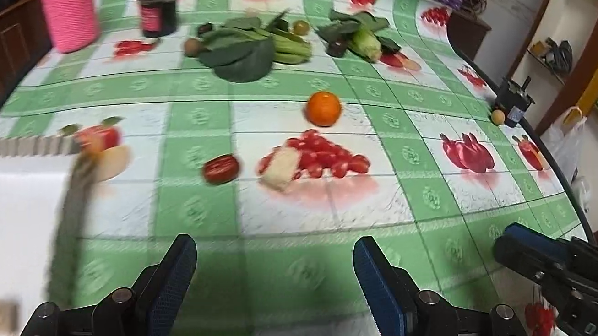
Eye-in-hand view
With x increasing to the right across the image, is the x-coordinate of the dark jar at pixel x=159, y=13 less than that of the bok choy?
Yes
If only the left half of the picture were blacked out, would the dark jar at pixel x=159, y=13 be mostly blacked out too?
Yes
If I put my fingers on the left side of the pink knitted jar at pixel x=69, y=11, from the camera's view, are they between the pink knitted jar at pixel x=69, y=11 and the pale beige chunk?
No
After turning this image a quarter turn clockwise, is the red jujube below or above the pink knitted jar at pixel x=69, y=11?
Below
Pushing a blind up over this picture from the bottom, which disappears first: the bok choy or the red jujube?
The red jujube
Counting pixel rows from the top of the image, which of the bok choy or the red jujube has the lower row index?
The bok choy
